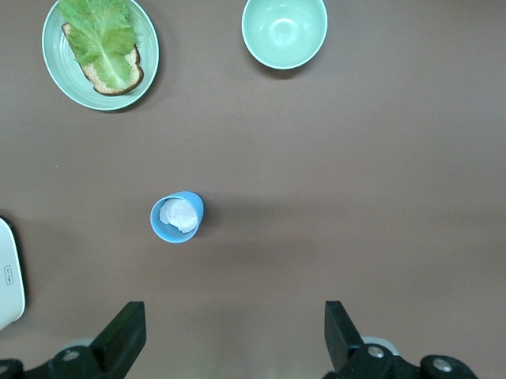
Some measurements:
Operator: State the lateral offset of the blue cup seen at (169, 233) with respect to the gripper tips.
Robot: 13.6 cm left.
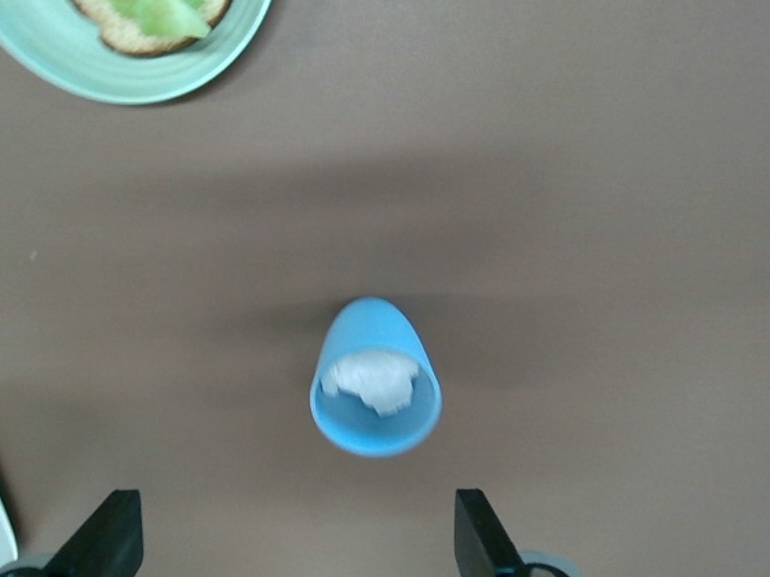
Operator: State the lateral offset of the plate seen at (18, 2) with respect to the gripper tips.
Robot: 18.4 cm left.
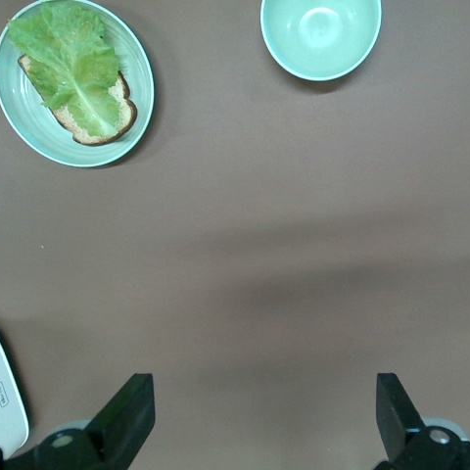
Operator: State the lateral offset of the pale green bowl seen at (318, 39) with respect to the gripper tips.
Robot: 4.5 cm right.
